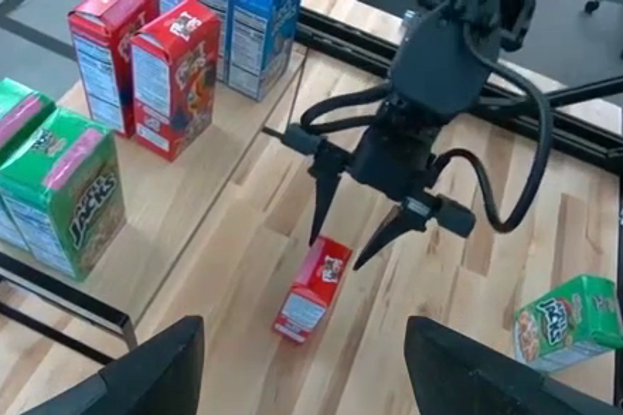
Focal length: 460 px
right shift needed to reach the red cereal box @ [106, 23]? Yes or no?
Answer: No.
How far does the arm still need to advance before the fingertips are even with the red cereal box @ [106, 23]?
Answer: 30.2 centimetres.
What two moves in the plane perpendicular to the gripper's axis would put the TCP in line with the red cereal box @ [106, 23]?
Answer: 13.9 centimetres left / 10.7 centimetres up.
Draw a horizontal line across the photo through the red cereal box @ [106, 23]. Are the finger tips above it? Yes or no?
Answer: No.
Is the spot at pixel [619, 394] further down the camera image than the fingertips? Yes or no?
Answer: Yes.
